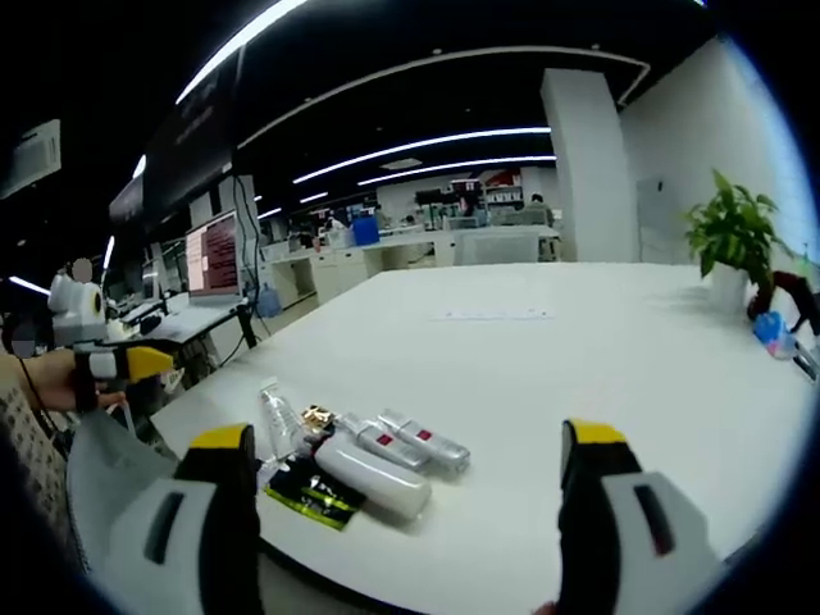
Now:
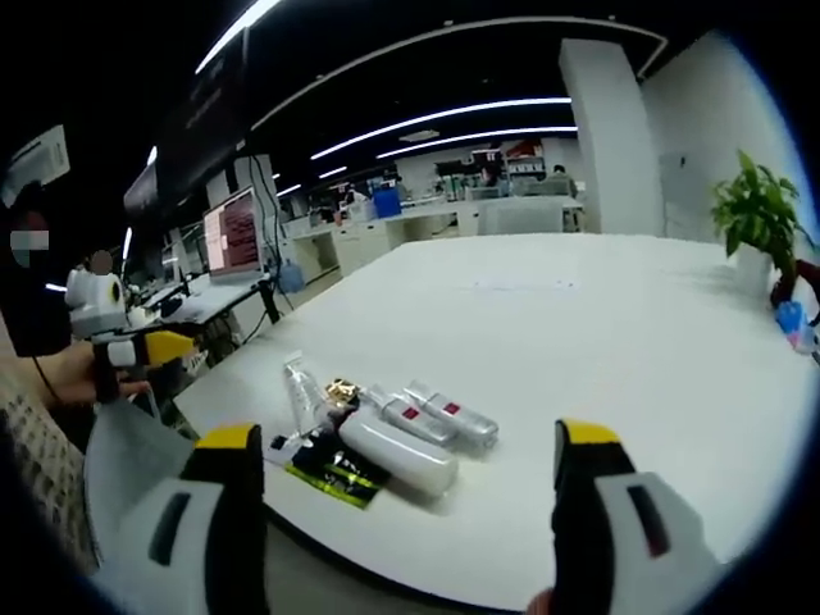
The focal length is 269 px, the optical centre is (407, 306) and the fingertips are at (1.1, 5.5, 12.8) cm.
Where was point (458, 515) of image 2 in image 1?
[431, 536]
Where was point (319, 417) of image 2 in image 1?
[296, 442]
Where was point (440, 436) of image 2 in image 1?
[413, 461]
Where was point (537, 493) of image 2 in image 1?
[509, 515]
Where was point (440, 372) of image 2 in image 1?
[414, 399]
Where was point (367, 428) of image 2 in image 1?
[342, 454]
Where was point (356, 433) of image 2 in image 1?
[332, 458]
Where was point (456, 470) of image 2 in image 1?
[429, 494]
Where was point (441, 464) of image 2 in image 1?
[414, 487]
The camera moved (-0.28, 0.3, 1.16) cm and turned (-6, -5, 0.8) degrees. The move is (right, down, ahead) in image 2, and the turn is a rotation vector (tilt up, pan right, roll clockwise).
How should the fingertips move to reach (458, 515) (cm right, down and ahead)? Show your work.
Match in image 1: (431, 536)
Lens distortion: too large to triangulate
Depth ~ 17.3 cm
Right of the camera ~ 4.3 cm
Down from the camera ~ 17.7 cm
Offset = (right, down, depth) - fingertips = (4.3, 17.7, 17.3) - (1.1, 5.5, 12.8) = (3.2, 12.2, 4.5) cm
Between the fingers? no
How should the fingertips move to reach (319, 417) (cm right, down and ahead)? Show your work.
Match in image 1: (296, 442)
Lens distortion: too large to triangulate
Depth ~ 30.8 cm
Right of the camera ~ -11.1 cm
Down from the camera ~ 14.1 cm
Offset = (right, down, depth) - fingertips = (-11.1, 14.1, 30.8) - (1.1, 5.5, 12.8) = (-12.2, 8.6, 18.0) cm
Between the fingers? no
